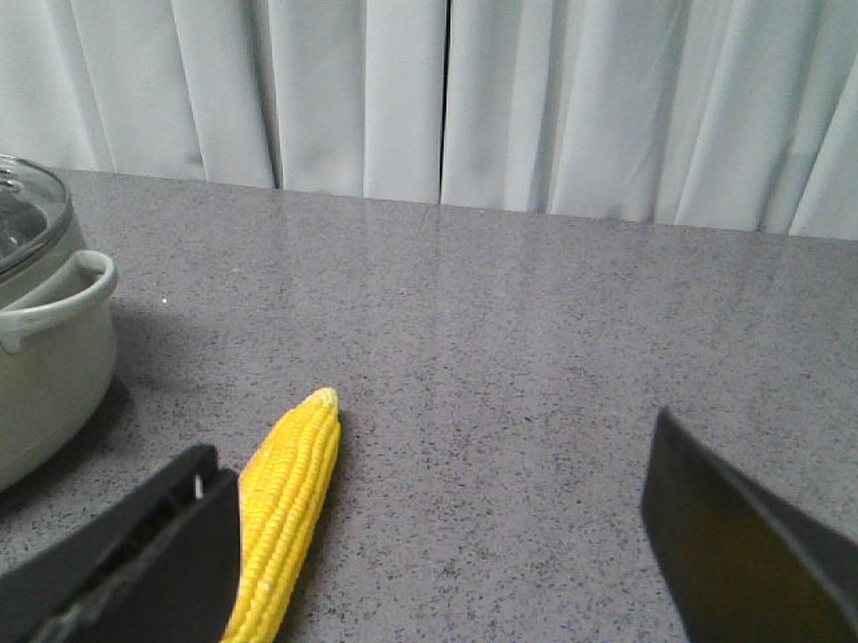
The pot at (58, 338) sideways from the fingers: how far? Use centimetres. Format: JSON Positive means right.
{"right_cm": -21.0}

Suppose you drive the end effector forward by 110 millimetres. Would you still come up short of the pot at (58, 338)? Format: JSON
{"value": true}

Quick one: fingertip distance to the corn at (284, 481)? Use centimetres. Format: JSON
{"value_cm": 24.8}

